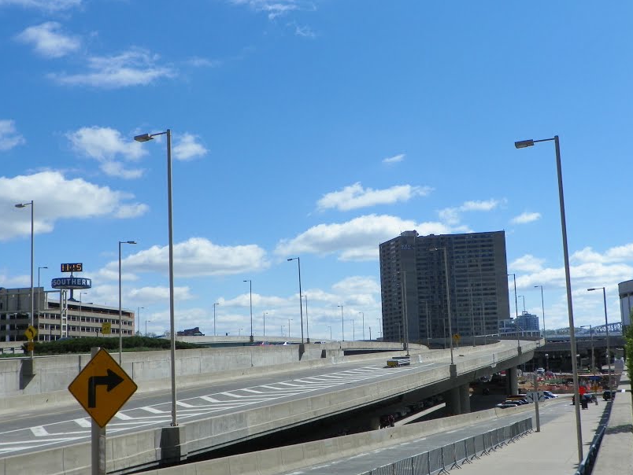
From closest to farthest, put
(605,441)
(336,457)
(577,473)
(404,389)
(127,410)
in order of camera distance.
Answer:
(577,473)
(605,441)
(336,457)
(127,410)
(404,389)

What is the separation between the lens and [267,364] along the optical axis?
2370 inches

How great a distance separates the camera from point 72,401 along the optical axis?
3573 centimetres

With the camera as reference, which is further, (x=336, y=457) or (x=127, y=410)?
(x=127, y=410)

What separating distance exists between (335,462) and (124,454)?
27.4 ft

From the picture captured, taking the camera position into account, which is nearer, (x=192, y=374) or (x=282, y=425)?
(x=282, y=425)

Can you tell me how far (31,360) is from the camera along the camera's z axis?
118ft

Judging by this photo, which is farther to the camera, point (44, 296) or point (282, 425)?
point (44, 296)

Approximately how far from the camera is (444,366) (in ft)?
182

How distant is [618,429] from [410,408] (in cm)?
6322

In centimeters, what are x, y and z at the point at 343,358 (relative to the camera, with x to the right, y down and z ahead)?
(278, 1235, 7243)

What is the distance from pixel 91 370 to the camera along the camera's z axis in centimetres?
687

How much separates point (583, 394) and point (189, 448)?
147 feet

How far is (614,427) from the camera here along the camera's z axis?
17.7 meters

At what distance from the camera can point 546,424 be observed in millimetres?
41490

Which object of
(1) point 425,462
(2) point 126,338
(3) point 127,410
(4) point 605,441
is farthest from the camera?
(2) point 126,338

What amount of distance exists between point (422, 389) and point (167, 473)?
36.9 m

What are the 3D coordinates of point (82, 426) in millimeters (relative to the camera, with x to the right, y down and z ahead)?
(-8937, 7236, 27286)

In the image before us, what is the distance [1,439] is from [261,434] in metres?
9.39

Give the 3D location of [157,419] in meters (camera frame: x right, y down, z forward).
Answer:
(-6.54, 7.52, 29.39)

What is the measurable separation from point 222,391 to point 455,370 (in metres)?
21.5

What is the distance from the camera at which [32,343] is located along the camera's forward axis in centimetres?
3675

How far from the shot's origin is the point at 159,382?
4192 cm
